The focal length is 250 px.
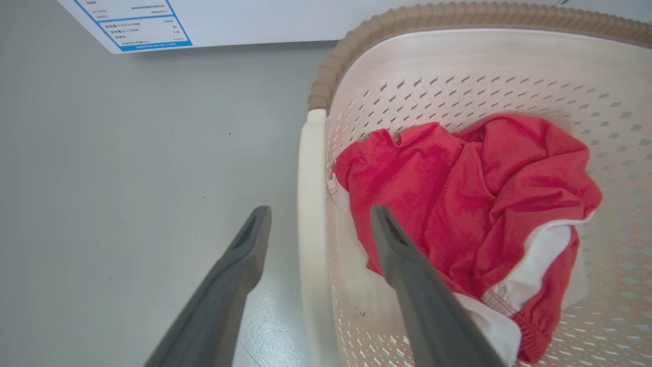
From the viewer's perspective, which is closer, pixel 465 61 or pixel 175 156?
pixel 465 61

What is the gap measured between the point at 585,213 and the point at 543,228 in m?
0.047

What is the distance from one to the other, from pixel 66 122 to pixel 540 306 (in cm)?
48.1

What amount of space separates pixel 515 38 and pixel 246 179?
0.840 ft

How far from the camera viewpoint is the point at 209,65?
11.13 inches

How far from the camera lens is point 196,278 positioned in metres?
0.243

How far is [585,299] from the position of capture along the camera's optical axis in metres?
0.235

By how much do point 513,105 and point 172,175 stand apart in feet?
1.148

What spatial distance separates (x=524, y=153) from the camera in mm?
230

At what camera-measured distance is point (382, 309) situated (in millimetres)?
227

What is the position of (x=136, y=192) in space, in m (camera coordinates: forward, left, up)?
(0.257, 0.198, 0.001)

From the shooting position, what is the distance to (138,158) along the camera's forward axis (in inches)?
10.31

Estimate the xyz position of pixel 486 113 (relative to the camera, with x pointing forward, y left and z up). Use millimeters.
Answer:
(241, -159, 78)

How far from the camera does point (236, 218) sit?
0.256 meters

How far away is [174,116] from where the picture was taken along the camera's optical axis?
27.1 centimetres

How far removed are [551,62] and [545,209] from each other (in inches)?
4.60

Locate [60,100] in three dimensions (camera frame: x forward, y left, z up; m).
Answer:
(0.263, 0.295, 0.103)

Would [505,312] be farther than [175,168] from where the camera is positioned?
No

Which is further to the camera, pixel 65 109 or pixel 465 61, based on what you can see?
pixel 65 109

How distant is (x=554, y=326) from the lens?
0.576 ft

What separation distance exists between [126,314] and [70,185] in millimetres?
148
